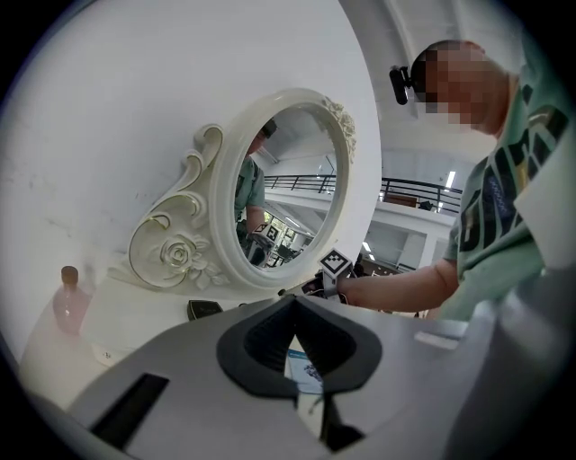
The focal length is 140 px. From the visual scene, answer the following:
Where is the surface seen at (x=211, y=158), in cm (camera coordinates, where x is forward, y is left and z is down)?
(20.3, 13.6, -12.5)

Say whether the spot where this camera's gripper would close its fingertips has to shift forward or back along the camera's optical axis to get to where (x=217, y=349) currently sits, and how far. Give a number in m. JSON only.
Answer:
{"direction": "back", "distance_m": 0.067}

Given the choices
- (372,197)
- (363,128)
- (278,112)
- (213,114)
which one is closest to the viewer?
(213,114)

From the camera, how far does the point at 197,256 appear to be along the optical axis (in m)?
0.236

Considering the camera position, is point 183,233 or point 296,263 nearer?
point 183,233

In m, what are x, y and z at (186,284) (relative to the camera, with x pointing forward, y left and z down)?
(0.227, 0.210, 0.111)

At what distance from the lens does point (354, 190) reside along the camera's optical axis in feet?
2.105

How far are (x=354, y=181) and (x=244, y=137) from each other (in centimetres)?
57.1

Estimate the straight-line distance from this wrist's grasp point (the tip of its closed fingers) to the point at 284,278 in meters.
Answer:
0.331

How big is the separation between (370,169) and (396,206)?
240.0 cm

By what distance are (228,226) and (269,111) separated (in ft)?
0.865

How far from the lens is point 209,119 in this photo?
18.6 centimetres

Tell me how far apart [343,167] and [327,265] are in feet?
1.519

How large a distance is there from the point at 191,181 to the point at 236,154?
3.72 inches

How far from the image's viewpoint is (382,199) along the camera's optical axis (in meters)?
2.976

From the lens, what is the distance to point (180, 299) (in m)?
0.212

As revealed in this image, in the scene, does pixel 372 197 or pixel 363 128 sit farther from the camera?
pixel 372 197

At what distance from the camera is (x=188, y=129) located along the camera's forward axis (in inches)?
6.76

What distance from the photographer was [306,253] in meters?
0.552

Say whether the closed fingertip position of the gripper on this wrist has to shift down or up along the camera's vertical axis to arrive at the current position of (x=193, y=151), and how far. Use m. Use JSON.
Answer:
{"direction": "up", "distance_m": 0.183}

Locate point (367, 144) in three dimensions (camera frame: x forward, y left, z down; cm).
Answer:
(68.9, -47.8, -53.0)

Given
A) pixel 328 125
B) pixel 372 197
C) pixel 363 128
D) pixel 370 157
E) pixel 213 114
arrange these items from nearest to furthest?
pixel 213 114 < pixel 328 125 < pixel 363 128 < pixel 370 157 < pixel 372 197

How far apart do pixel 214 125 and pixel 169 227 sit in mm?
192

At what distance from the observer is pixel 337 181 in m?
0.593

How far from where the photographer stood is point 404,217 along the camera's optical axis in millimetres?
2357

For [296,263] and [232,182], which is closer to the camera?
[232,182]

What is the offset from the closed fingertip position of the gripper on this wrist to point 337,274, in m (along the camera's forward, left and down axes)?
(0.187, -0.101, 0.050)
